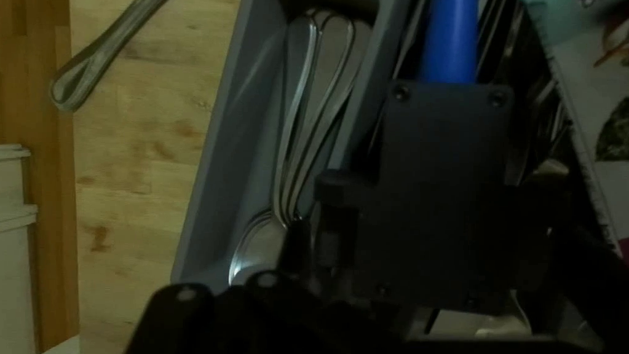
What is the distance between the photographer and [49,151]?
1505mm

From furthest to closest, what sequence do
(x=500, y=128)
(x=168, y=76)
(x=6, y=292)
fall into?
1. (x=6, y=292)
2. (x=168, y=76)
3. (x=500, y=128)

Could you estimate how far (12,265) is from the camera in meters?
1.529

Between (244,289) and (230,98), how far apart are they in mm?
136

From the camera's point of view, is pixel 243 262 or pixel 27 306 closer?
pixel 243 262

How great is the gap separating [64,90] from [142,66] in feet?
0.199

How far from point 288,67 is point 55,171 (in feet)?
4.929

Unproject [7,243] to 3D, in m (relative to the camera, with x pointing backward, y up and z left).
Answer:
(-1.506, -0.215, 0.977)

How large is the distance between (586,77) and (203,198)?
0.600 ft

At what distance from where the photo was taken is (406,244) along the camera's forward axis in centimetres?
16.7

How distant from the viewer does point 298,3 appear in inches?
9.52

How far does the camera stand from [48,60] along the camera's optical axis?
146.3 cm

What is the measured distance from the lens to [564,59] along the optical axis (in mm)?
155

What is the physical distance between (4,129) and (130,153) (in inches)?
60.59

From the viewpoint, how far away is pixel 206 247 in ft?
0.846

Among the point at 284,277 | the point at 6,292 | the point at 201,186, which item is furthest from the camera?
the point at 6,292

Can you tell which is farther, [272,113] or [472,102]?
[272,113]

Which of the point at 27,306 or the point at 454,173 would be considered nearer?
the point at 454,173

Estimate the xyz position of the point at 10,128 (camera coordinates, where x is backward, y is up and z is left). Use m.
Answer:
(-1.546, 0.158, 0.989)

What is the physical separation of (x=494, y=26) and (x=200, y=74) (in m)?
0.172

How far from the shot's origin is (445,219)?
163mm

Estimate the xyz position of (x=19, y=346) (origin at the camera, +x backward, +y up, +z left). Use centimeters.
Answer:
(-157.5, -57.2, 98.9)

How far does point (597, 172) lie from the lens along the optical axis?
0.161m
